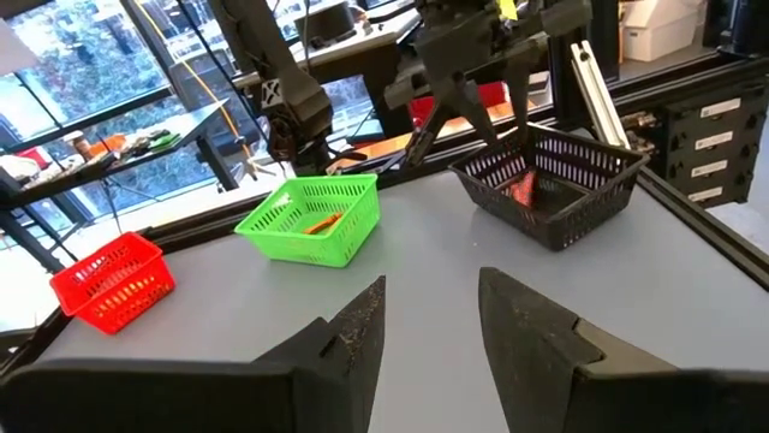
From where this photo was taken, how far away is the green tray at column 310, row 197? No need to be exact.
53 cm
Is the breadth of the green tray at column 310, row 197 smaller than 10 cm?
no
